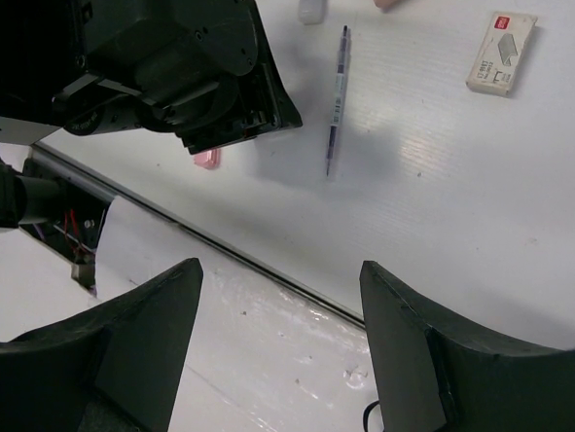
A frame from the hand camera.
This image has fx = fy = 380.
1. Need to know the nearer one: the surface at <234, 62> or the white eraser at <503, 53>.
the surface at <234, 62>
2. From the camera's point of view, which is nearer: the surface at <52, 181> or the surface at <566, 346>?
the surface at <566, 346>
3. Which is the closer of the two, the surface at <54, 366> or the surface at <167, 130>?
the surface at <54, 366>
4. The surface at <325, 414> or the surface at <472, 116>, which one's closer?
the surface at <472, 116>
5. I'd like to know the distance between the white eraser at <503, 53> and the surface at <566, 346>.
22.3 cm
